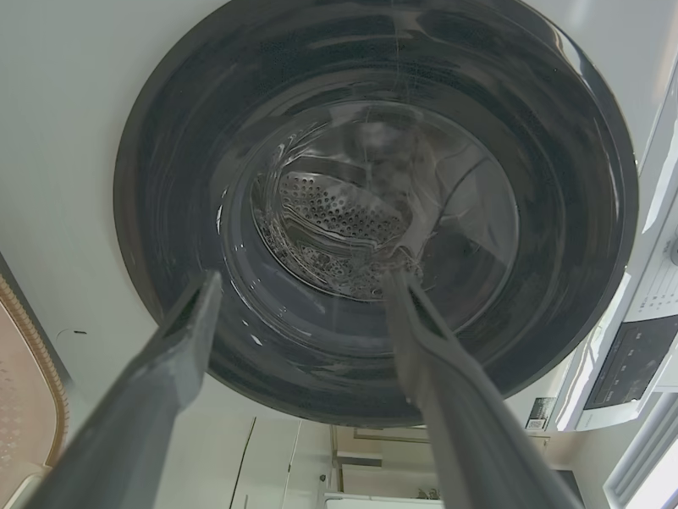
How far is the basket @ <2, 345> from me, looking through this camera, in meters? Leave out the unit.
0.377

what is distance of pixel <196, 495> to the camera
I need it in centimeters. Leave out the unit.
128.5

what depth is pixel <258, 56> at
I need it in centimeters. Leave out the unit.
31.8

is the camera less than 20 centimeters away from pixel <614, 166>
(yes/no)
no

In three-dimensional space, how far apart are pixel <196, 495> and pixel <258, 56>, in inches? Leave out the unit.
55.8

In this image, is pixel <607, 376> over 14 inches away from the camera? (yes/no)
yes

